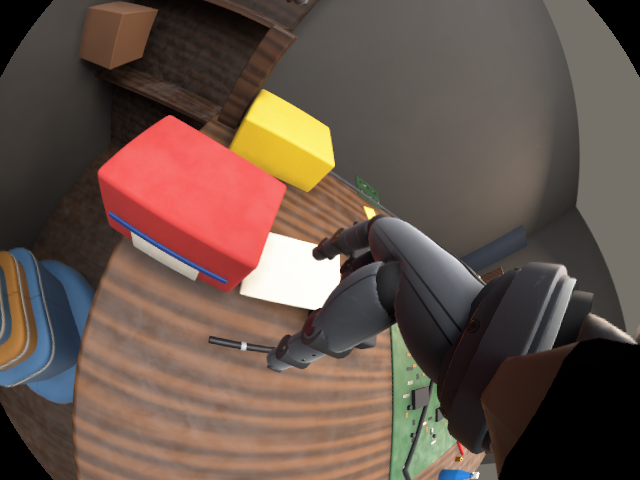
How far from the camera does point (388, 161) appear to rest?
113.4 centimetres

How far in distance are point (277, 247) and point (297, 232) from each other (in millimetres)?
95

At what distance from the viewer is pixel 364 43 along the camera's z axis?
0.627 m

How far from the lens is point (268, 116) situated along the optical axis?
16.53 inches

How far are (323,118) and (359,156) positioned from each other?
0.299 meters

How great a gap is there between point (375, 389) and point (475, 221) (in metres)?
1.655

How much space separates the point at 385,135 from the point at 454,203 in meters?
0.772

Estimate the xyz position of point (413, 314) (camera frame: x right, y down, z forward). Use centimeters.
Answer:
(3.0, 2.4, 6.3)

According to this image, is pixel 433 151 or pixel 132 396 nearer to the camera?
pixel 132 396

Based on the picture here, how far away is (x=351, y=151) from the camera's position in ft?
3.615

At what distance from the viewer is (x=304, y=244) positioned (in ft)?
1.415

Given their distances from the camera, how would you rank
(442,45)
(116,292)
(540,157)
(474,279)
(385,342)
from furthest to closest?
(540,157)
(442,45)
(385,342)
(116,292)
(474,279)

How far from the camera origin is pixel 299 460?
9.21 inches

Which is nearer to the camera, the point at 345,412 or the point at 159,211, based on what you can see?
the point at 159,211

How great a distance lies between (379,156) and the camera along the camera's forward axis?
3.652 feet

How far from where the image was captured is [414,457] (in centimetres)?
34.7

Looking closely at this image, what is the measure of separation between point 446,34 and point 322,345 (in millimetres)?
1163

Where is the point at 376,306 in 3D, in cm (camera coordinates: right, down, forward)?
(2.3, 2.6, 8.1)

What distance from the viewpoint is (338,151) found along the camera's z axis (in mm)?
1107

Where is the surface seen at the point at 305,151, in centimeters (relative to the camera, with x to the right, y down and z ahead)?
(-3.2, -19.8, 45.7)

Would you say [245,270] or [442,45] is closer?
[245,270]

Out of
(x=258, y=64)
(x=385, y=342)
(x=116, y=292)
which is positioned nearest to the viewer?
(x=116, y=292)

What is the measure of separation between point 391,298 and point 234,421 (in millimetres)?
326
